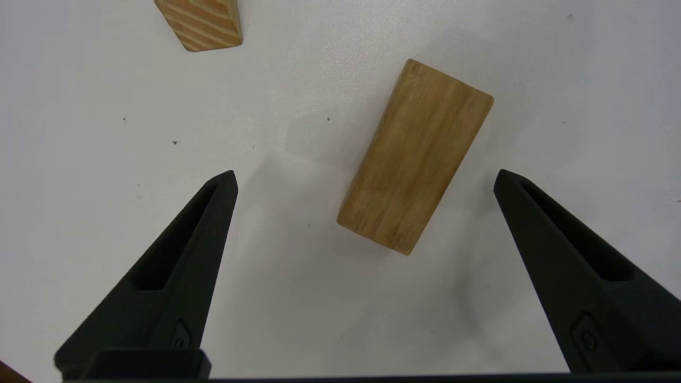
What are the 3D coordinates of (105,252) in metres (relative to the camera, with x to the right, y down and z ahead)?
(-0.123, 0.029, 0.175)

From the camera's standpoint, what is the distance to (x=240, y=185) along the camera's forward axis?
154mm

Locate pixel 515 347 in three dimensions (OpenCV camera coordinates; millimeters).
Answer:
(80, 71, 161)

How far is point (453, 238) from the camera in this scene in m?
0.149

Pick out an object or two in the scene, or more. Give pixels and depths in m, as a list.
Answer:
- arched block (416,157): 0.112 m
- triangle block (201,24): 0.129 m

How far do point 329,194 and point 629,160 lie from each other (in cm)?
11.8

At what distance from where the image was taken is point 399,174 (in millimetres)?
114

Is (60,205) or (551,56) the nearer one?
(551,56)

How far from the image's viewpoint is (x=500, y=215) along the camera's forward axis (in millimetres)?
144

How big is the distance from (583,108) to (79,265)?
0.806ft

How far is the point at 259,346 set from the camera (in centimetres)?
18.1

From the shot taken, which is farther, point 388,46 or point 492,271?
point 492,271

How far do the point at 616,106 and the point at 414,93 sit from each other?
0.081 m

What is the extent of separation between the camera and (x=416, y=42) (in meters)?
0.128

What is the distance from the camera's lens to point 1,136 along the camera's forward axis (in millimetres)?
162

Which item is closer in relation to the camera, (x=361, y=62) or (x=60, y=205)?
(x=361, y=62)

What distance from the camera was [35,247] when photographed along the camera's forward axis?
0.588 feet

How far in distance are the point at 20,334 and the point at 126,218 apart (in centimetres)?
11.4
